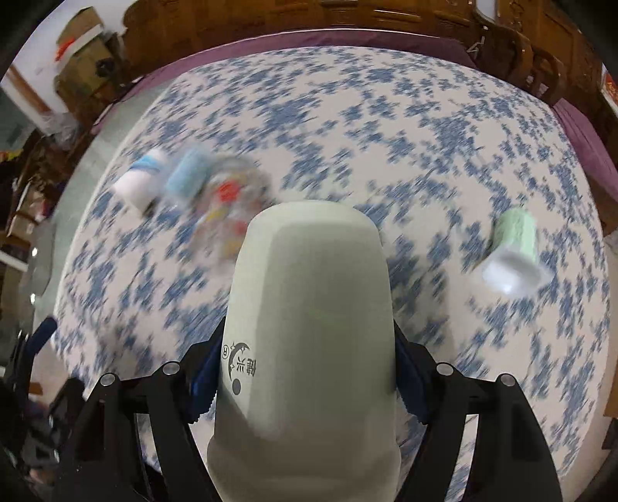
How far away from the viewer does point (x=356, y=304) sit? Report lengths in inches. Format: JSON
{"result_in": 3.4}

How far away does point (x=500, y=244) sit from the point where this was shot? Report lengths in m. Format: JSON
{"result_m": 0.146}

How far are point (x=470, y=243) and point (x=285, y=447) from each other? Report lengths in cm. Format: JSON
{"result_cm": 22.4}

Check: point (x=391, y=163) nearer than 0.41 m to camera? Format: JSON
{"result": true}

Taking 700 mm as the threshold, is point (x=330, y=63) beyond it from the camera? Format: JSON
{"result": false}

